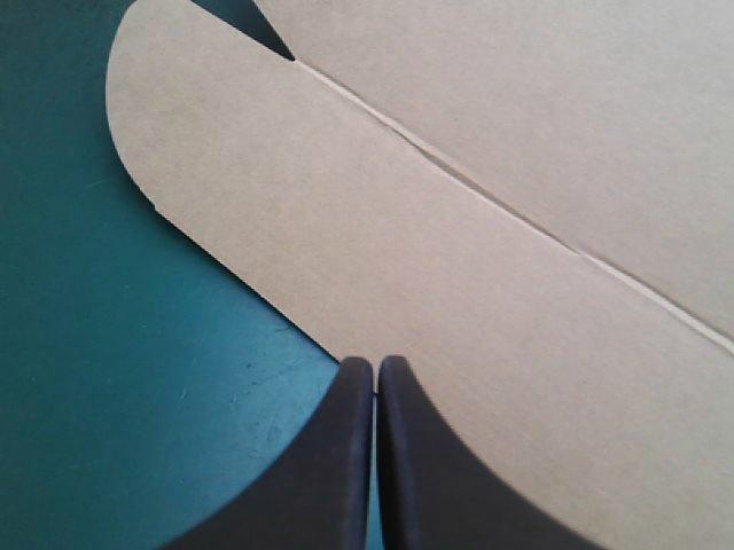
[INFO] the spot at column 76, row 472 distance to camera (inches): 9
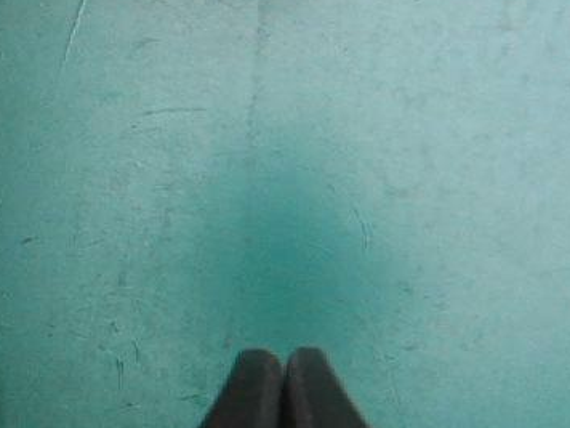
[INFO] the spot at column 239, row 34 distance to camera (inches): 9
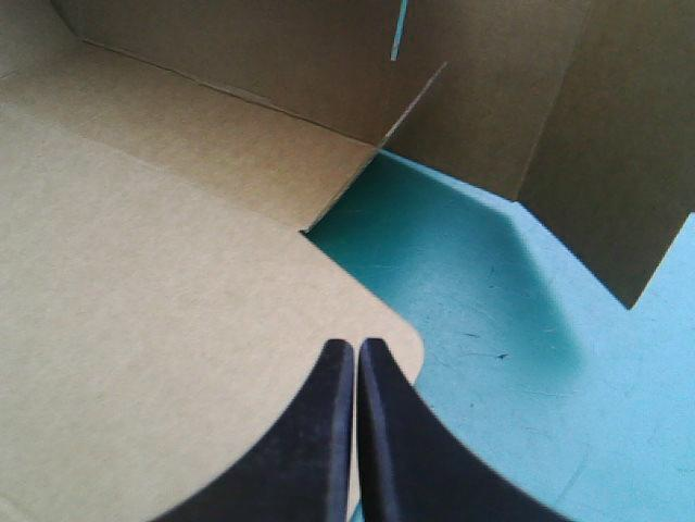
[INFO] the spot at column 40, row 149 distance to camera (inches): 14
